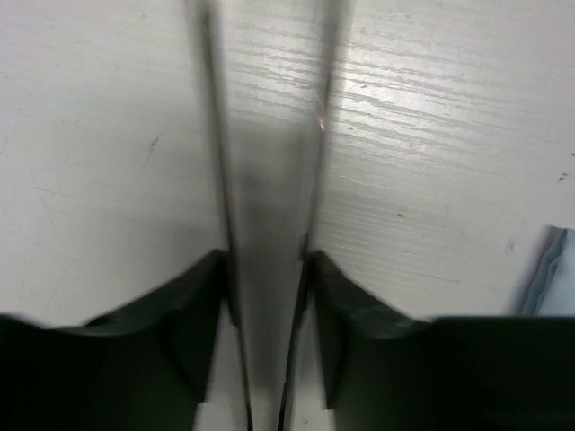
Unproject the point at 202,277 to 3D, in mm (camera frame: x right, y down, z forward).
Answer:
(-25, 19, 111)

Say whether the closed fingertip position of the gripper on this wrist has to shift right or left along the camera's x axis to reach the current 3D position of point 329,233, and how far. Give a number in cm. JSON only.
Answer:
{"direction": "right", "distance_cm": 2.6}

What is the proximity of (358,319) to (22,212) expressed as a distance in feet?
0.480

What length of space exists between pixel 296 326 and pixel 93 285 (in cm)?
9.2

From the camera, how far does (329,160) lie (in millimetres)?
140

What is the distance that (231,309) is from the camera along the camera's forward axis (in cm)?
15.4

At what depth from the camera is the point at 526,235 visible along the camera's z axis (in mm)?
145

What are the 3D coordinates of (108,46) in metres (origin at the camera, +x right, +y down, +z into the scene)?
(-0.065, -0.065, 0.131)

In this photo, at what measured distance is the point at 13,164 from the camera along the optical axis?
142 mm

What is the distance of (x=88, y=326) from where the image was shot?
0.233ft

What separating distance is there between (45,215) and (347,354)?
0.140 metres

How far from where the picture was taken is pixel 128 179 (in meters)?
0.143

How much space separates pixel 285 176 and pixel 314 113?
0.088 ft

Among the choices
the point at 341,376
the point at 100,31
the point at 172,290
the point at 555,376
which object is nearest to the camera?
the point at 555,376

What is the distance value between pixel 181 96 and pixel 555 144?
0.146m

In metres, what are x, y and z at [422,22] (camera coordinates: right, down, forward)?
(0.051, -0.071, 0.126)

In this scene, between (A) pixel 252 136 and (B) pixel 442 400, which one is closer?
(B) pixel 442 400

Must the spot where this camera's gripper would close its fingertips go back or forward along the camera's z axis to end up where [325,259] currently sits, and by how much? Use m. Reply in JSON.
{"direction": "back", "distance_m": 0.020}

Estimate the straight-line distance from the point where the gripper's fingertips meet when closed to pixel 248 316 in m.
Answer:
0.029

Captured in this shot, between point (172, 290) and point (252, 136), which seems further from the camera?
point (252, 136)

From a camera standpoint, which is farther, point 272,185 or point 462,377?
point 272,185

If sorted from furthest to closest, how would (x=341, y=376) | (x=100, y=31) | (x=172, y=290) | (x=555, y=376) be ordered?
(x=100, y=31) → (x=172, y=290) → (x=341, y=376) → (x=555, y=376)

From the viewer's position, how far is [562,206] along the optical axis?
0.142 metres

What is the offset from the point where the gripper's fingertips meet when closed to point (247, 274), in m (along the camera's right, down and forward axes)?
(-0.009, 0.007, 0.003)

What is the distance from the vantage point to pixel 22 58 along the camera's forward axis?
13.3 centimetres

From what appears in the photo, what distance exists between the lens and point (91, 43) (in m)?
0.131

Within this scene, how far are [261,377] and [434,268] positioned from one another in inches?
3.66
